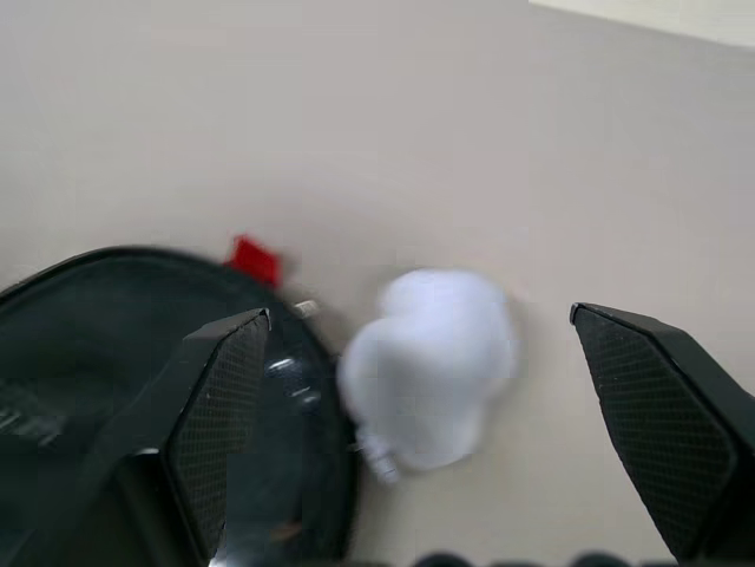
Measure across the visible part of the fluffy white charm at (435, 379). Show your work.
Physical size ≈ 5.9 cm
Opposite edges: (355, 337), (486, 406)
Apparent size = √((486 - 355)² + (406 - 337)²) = 148 px
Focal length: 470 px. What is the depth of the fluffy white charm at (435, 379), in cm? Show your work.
Distance from the camera = focal length × physical size / apparent size = 470 × 5.9 / 148 = 18.7 cm
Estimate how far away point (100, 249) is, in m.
0.216
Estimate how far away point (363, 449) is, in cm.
17.5
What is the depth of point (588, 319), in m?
0.101
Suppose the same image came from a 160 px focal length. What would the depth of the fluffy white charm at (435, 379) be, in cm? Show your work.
Distance from the camera = focal length × physical size / apparent size = 160 × 5.9 / 148 = 6.4 cm
